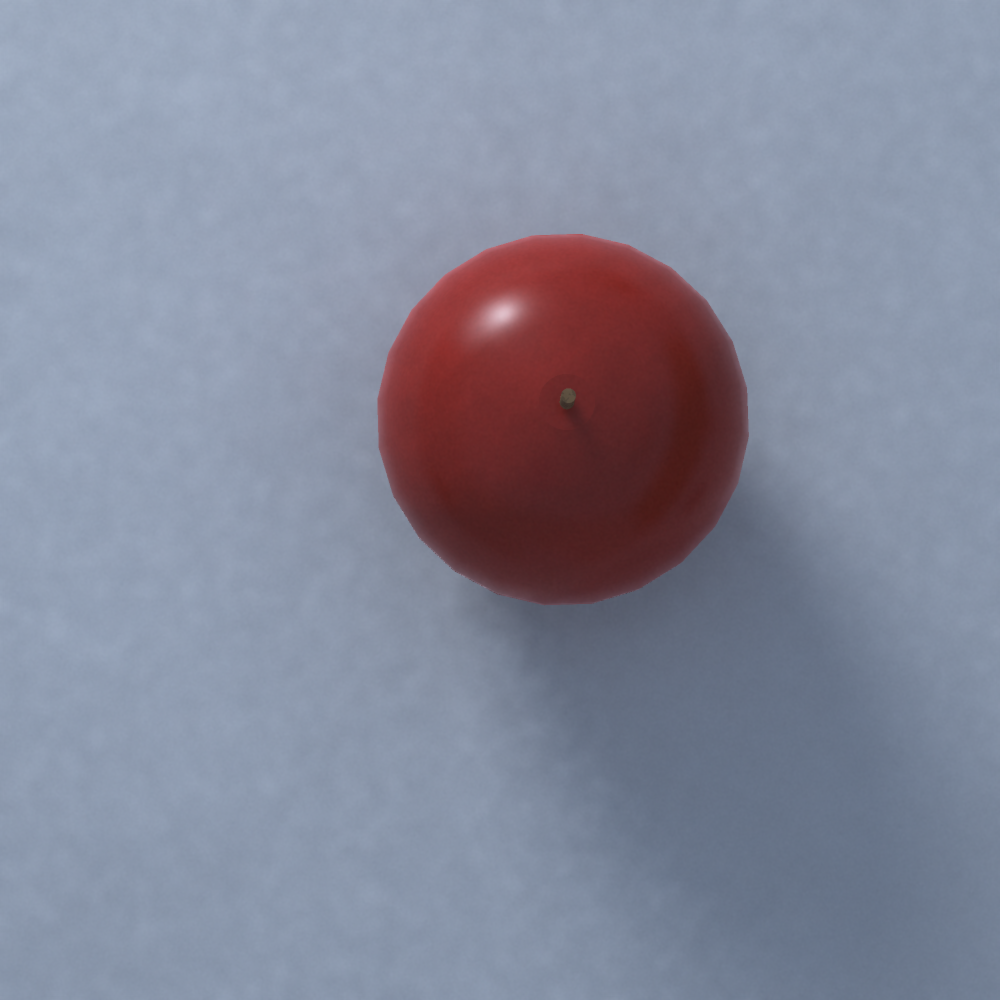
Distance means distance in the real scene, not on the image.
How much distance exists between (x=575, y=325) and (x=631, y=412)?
1.8cm

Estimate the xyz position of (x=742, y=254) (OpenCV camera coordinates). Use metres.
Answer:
(0.047, -0.048, 0.562)

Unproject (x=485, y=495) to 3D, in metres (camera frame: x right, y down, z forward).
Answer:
(-0.003, -0.001, 0.502)

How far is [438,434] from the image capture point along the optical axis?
19.84 inches

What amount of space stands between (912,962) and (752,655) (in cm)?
6.6

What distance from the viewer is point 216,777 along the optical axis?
0.56 meters

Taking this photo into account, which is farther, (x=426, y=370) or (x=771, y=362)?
(x=771, y=362)

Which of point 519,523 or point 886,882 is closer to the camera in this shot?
point 519,523

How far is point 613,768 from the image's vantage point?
555mm

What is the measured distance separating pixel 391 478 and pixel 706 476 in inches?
2.25

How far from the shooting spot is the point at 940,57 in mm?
565

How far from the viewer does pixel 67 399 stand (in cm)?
56.0

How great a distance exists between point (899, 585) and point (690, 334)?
8.0 cm

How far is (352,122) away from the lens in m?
0.56

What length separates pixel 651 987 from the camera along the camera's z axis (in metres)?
0.55

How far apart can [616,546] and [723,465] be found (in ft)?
0.08

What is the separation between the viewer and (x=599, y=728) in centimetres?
55.6

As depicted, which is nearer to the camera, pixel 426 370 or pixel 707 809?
pixel 426 370

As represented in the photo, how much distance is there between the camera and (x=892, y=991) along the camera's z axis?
55.2cm

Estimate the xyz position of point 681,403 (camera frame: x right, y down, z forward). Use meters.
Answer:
(0.031, -0.017, 0.503)
